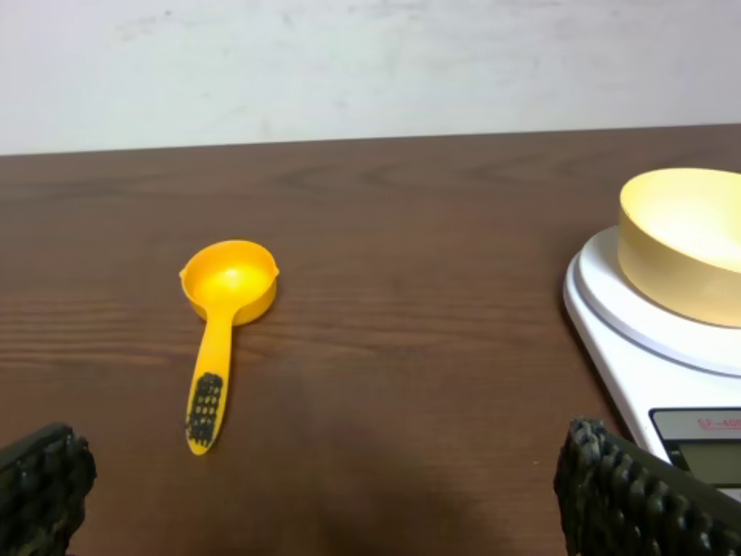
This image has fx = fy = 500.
| the pale yellow bowl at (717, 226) distance (gripper tips) | 0.34 m |
| tool tip to the white scale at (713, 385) along axis | 0.14 m |
| lateral correction for the white scale | Right |
| lateral move to align with the bright yellow scoop at (229, 275) | 0.07 m left |
